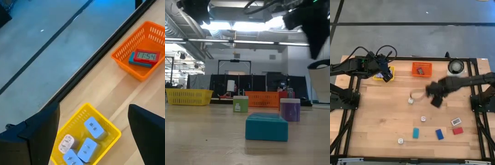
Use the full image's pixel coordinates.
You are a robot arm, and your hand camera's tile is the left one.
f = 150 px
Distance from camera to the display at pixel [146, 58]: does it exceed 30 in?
No.
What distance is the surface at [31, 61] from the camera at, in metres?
1.851 m.
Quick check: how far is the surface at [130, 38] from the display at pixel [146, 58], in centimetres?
7.0 cm.
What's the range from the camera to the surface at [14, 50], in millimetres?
2051 mm.
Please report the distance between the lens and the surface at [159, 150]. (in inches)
2.8 in.
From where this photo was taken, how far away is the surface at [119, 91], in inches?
16.4 in.
